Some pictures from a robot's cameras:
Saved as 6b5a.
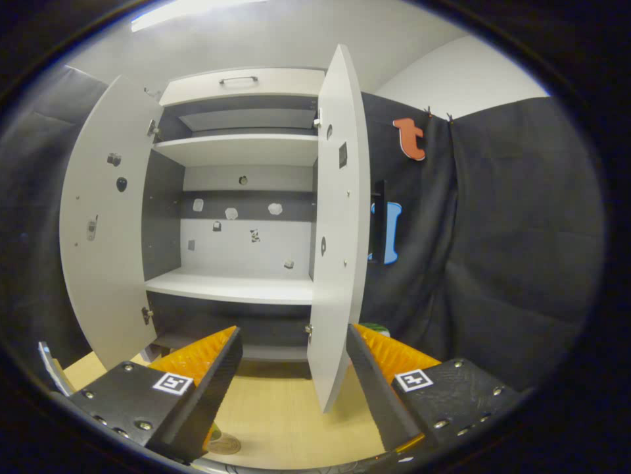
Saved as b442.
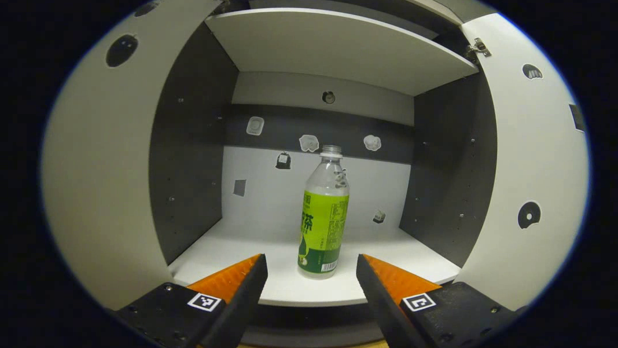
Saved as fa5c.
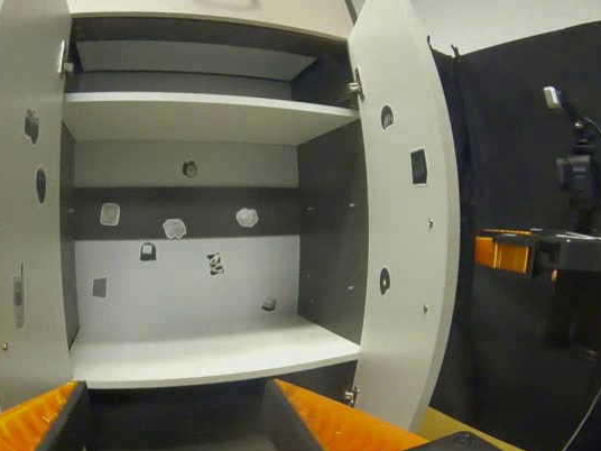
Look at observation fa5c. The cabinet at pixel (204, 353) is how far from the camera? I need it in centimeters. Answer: 54 centimeters
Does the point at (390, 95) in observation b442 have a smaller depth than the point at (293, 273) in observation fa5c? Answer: Yes
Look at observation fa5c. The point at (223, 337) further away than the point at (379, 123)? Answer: Yes
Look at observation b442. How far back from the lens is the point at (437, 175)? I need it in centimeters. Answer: 33 centimeters
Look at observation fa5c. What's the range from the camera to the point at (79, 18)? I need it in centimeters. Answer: 37 centimeters
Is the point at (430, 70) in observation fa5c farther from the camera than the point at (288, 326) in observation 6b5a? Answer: No
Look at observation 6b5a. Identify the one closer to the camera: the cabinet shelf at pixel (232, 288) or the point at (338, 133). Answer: The point at (338, 133)
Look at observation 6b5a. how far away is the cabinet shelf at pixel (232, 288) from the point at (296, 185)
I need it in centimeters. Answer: 47 centimeters
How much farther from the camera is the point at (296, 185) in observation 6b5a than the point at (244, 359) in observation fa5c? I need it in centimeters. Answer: 25 centimeters
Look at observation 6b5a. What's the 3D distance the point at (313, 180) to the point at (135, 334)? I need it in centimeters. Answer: 81 centimeters
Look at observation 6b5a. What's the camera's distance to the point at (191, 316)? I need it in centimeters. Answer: 66 centimeters
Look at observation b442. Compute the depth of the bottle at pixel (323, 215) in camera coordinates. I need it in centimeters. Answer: 22 centimeters
